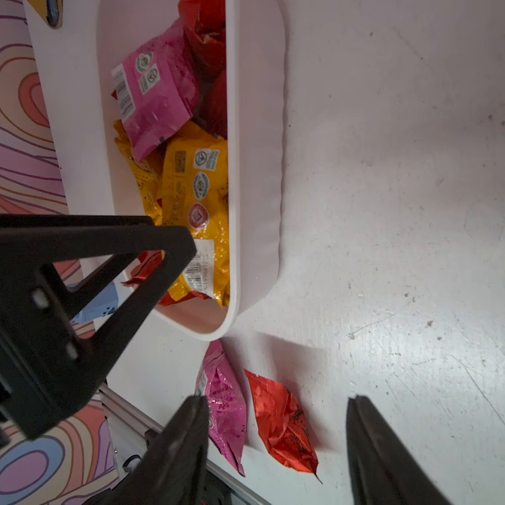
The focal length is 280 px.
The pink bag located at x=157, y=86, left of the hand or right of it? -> left
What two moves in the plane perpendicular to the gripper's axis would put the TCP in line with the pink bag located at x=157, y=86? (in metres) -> left by 0.084 metres; up by 0.095 metres
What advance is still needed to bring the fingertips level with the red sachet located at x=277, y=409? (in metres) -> approximately 0.092 metres
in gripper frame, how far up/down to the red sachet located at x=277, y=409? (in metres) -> down by 0.124 metres
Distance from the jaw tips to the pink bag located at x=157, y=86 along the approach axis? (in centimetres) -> approximately 14.3 centimetres
